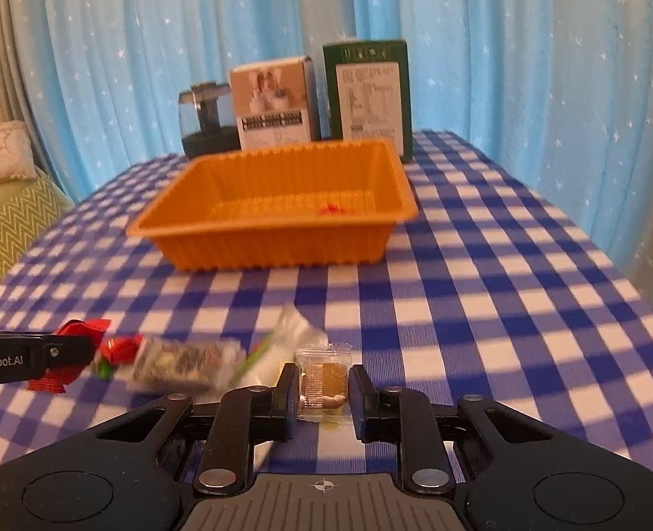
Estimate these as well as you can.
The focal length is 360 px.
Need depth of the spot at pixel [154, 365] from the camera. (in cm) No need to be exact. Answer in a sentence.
Along the camera's viewing axis, the spot at pixel [154, 365] is 23 cm out.

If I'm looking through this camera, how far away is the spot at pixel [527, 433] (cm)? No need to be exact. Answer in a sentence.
In camera coordinates, the spot at pixel [527, 433] has a depth of 7 cm.

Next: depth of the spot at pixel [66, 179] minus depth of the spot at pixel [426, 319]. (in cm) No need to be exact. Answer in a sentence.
Subtracting the depth of the spot at pixel [426, 319] from that of the spot at pixel [66, 179] gives 97 cm.

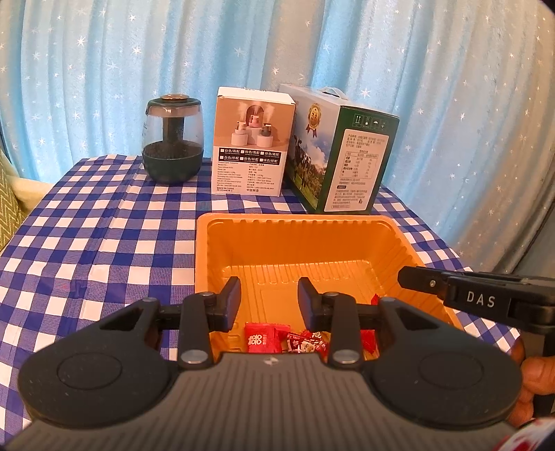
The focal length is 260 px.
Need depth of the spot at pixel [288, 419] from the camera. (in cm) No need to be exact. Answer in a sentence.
Along the camera's viewing axis, the spot at pixel [288, 419] is 4 cm out.

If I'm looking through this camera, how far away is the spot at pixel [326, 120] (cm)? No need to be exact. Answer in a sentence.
In camera coordinates, the spot at pixel [326, 120] has a depth of 38 cm.

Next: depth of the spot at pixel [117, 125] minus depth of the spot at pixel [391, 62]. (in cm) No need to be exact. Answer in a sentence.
Subtracting the depth of the spot at pixel [391, 62] from that of the spot at pixel [117, 125] gives 17 cm.

